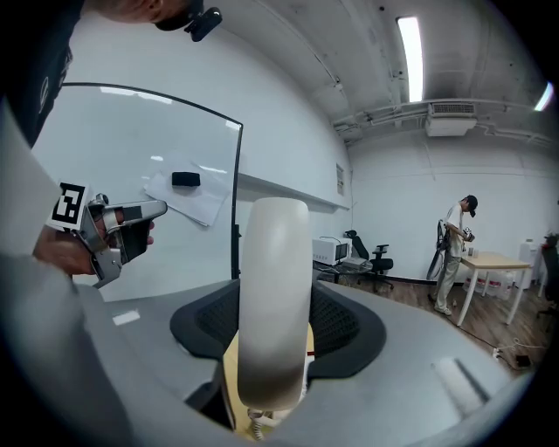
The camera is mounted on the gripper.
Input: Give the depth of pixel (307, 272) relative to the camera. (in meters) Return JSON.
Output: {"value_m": 0.088}
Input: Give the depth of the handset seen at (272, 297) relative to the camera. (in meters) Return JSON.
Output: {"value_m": 0.076}
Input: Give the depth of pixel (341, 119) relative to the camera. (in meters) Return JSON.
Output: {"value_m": 2.037}
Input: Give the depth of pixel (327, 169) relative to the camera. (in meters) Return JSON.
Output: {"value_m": 1.860}
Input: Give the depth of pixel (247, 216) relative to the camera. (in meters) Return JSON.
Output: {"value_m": 1.047}
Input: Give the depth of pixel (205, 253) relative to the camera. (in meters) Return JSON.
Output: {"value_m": 0.537}
